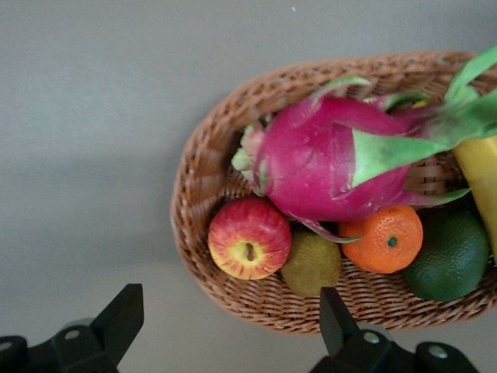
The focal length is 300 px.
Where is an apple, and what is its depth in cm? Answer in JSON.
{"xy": [249, 238], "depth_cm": 24.3}
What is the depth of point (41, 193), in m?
0.318
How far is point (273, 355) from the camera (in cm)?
36.3
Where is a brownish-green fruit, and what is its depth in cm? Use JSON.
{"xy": [446, 271], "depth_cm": 25.6}
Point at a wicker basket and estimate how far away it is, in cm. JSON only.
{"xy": [380, 299], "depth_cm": 30.1}
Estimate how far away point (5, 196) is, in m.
0.320
